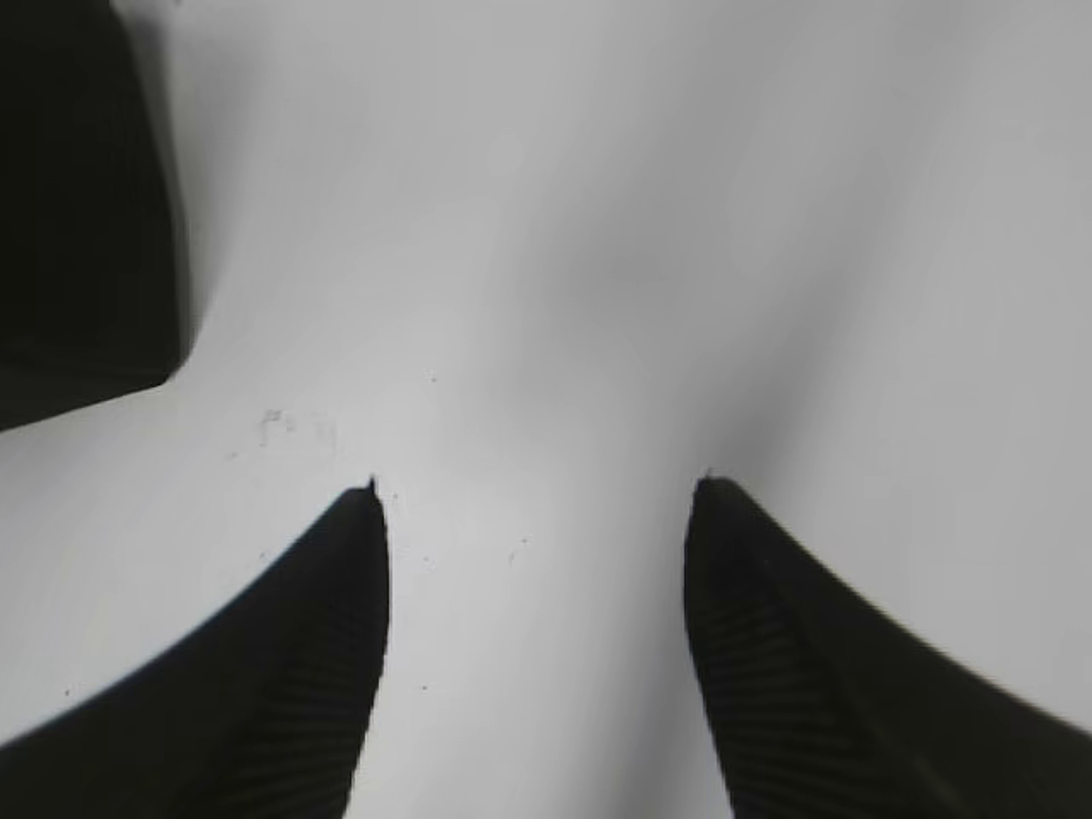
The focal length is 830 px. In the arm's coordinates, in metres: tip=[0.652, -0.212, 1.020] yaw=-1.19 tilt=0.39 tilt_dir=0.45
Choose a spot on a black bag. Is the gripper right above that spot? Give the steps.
Black bag: at (75, 207)
Going straight down, the gripper lands at: (546, 419)
Gap right in the picture ≈ -0.157 m
Gap up in the picture ≈ 0.076 m
Picture right, in the arm's axes = (cos(yaw), sin(yaw)) = (cos(-1.19), sin(-1.19)) = (0.372, -0.928)
Picture up, in the arm's axes = (-sin(yaw), cos(yaw)) = (0.928, 0.372)
Move = gap right × picture right + gap up × picture up = -0.157 × (0.372, -0.928) + 0.076 × (0.928, 0.372) = (0.012, 0.174) m
Goal = tip + move = (0.652, -0.212) + (0.012, 0.174) = (0.664, -0.038) m
Length of the move = √(0.012² + 0.174²) = 0.174 m
Lined up (within 0.02 m)? 0.174 ≥ 0.02, so no
